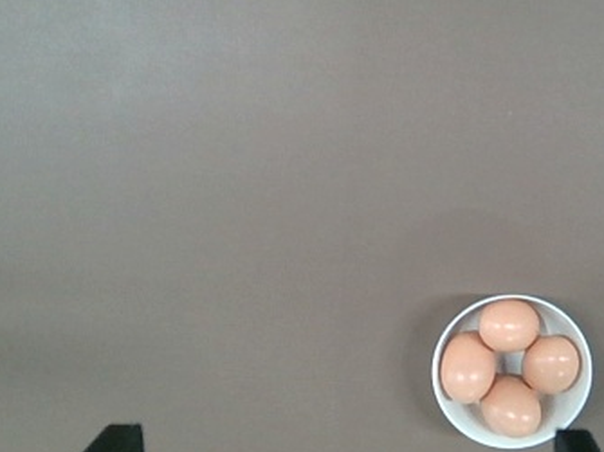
Input: So how far away from us is point (x=8, y=303) in this picture? A rough figure will do.
Output: approximately 0.62 metres
Input: What is the distance between the camera and point (x=395, y=35)? A rough figure will do.
Output: approximately 0.53 metres
Input: Let me check the distance from point (x=541, y=263) to point (x=58, y=391). A rough figure will do.
Output: approximately 0.41 metres
Input: Looking at this photo, what's the depth of point (x=58, y=391)? A rough figure will do.
Output: approximately 0.62 metres
Input: Estimate how far from the lens point (x=406, y=213) is. A rough figure will do.
Output: approximately 0.55 metres
Input: Please compute the straight-line distance between point (x=213, y=65) and point (x=8, y=303). A rough figure will do.
Output: approximately 0.26 metres
Input: What's the range from the camera to point (x=541, y=263)? A rough figure will do.
Output: approximately 0.54 metres
Input: What is the distance between the camera and point (x=213, y=65)? A rough figure will do.
Output: approximately 0.56 metres
